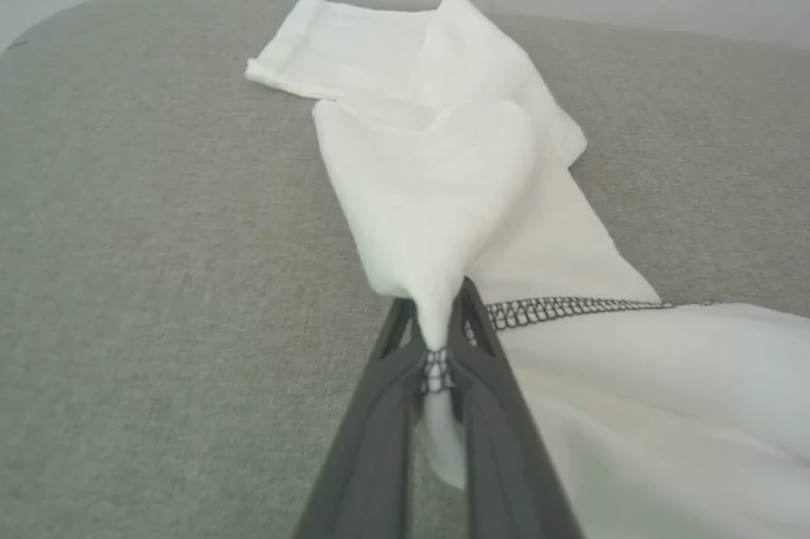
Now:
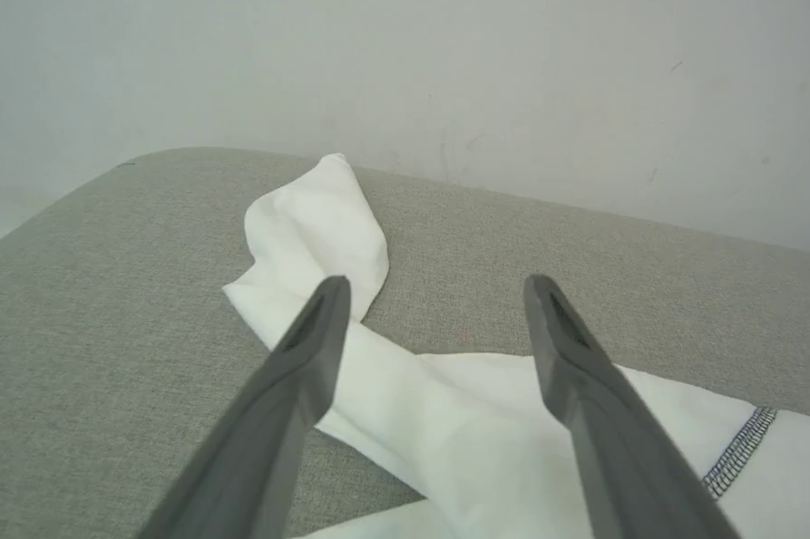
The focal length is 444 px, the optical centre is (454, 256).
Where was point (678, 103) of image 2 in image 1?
out of view
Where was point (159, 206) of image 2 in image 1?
[69, 116]
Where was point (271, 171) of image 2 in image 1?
[210, 29]
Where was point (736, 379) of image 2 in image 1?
out of view
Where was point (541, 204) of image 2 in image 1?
[589, 36]
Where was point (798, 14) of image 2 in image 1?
out of view
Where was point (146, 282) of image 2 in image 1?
[80, 248]
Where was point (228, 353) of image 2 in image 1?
[213, 352]
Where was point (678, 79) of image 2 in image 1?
out of view
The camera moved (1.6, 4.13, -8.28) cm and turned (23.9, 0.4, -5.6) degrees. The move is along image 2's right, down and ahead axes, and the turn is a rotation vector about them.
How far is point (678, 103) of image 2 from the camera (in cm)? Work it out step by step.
In image 1: out of view, so can't triangulate
Estimated depth ≈ 50.4 cm
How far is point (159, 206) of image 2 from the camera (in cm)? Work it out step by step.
In image 1: (69, 116)
Lens distortion: too large to triangulate
Estimated depth ≈ 32.5 cm
